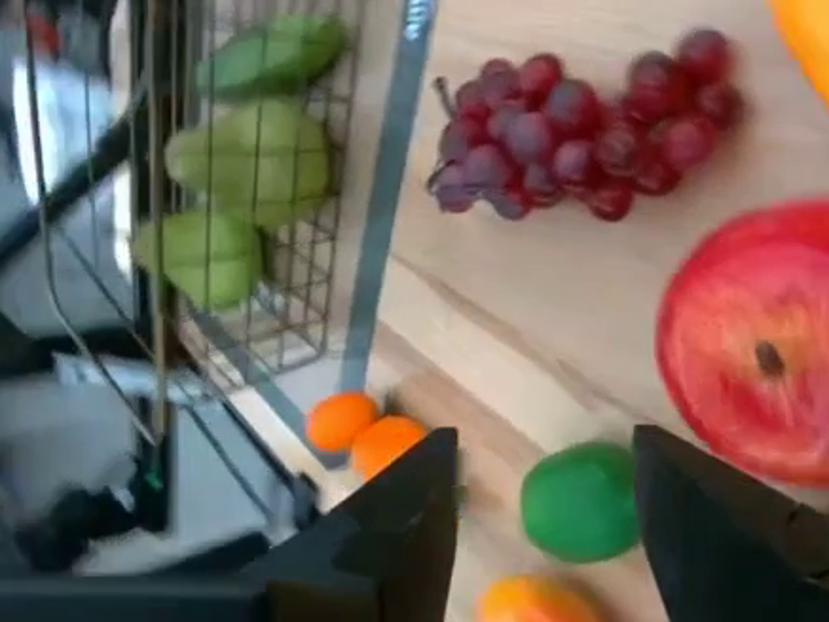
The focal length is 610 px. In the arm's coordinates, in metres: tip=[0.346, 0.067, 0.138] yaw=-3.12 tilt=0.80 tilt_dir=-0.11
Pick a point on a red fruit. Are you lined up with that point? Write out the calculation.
Red fruit: pixel (702, 50)
Where the gripper would land if it went straight down: (725, 366)
Gap right in the picture ≈ -0.043 m
Gap up in the picture ≈ 0.089 m
Picture right, in the arm's axes = (cos(yaw), sin(yaw)) = (cos(-3.12), sin(-3.12)) = (-1.000, -0.022)
Picture up, in the arm's axes = (-sin(yaw), cos(yaw)) = (0.022, -1.000)
Move = gap right × picture right + gap up × picture up = -0.043 × (-1.000, -0.022) + 0.089 × (0.022, -1.000) = (0.045, -0.088) m
Target = tip + move = (0.346, 0.067) + (0.045, -0.088) = (0.391, -0.021) m
Distance to move = √(0.045² + (-0.088)²) = 0.099 m
Lined up (within 0.02 m)? 0.099 ≥ 0.02, so no
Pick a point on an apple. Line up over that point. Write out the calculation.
Apple: pixel (816, 338)
Where the gripper would land if it went straight down: (725, 366)
Gap right in the picture ≈ 0.021 m
Gap up in the picture ≈ 0.013 m
Picture right, in the arm's axes = (cos(yaw), sin(yaw)) = (cos(-3.12), sin(-3.12)) = (-1.000, -0.022)
Picture up, in the arm's axes = (-sin(yaw), cos(yaw)) = (0.022, -1.000)
Move = gap right × picture right + gap up × picture up = 0.021 × (-1.000, -0.022) + 0.013 × (0.022, -1.000) = (-0.021, -0.013) m
Target = tip + move = (0.346, 0.067) + (-0.021, -0.013) = (0.325, 0.054) m
Distance to move = √((-0.021)² + (-0.013)²) = 0.025 m
Lined up before moving (within 0.02 m)? 0.025 ≥ 0.02, so no
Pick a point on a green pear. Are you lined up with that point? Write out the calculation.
Green pear: pixel (251, 158)
Where the gripper would land if it went straight down: (725, 366)
Gap right in the picture ≈ -0.288 m
Gap up in the picture ≈ 0.058 m
Picture right, in the arm's axes = (cos(yaw), sin(yaw)) = (cos(-3.12), sin(-3.12)) = (-1.000, -0.022)
Picture up, in the arm's axes = (-sin(yaw), cos(yaw)) = (0.022, -1.000)
Move = gap right × picture right + gap up × picture up = -0.288 × (-1.000, -0.022) + 0.058 × (0.022, -1.000) = (0.289, -0.052) m
Target = tip + move = (0.346, 0.067) + (0.289, -0.052) = (0.635, 0.015) m
Distance to move = √(0.289² + (-0.052)²) = 0.294 m
Lined up (within 0.02 m)? 0.294 ≥ 0.02, so no
